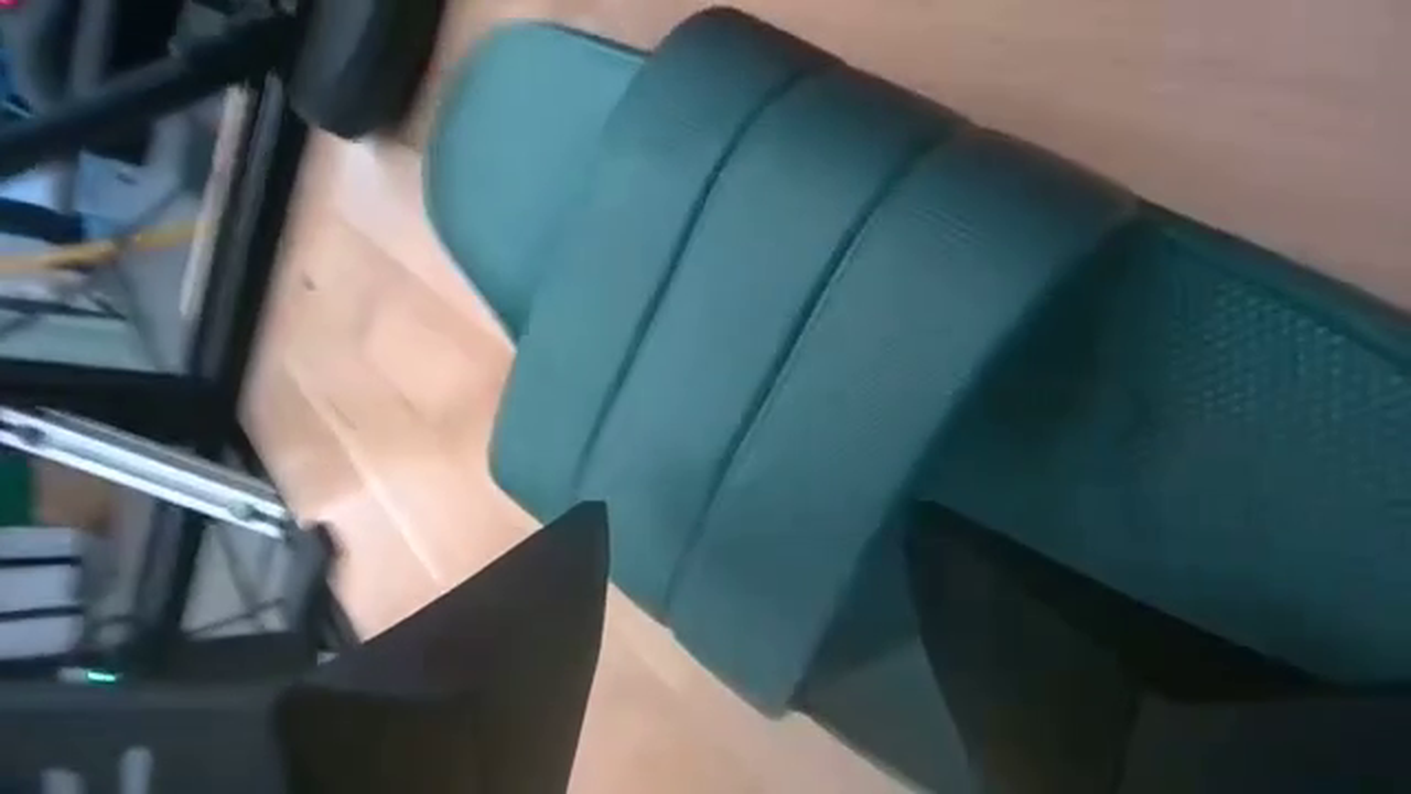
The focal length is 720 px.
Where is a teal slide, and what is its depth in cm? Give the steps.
Location: (854, 318)
Edge pixels: (781, 710), (1034, 149)
Apparent size = sqrt((1034 - 781)^2 + (710 - 149)^2) = 615 px
Real size: about 8.8 cm
Depth = focal length * real size / apparent size = 720 * 8.8 / 615 = 10.3 cm
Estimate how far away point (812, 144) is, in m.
0.103
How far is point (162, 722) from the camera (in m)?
0.035
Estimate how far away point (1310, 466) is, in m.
0.090
